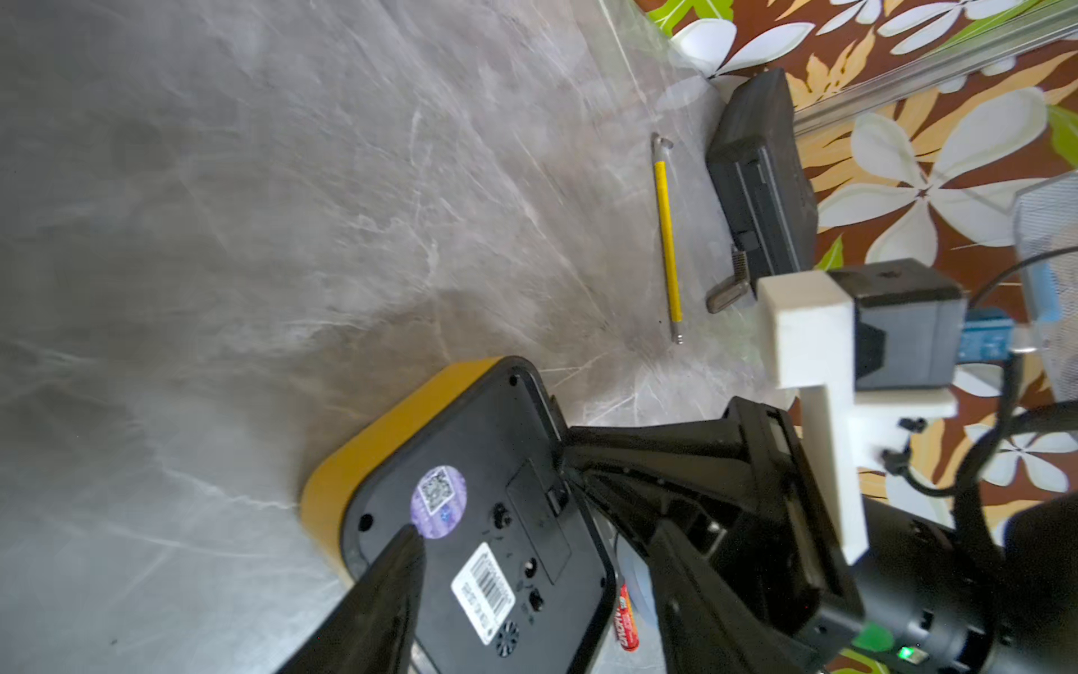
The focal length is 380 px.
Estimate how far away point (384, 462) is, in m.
0.125
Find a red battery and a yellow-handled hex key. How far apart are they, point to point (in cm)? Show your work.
Red battery: at (623, 630), depth ≈ 26.0 cm
Yellow-handled hex key: at (660, 146), depth ≈ 35.4 cm
Offset across the image ≈ 36.0 cm
Depth offset = 35.4 - 26.0 = 9.4 cm
Straight-line distance = √(offset across the image² + depth offset²) = √(36.0² + 9.4²) = 37.2 cm
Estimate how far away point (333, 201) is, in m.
0.156
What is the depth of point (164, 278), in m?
0.119
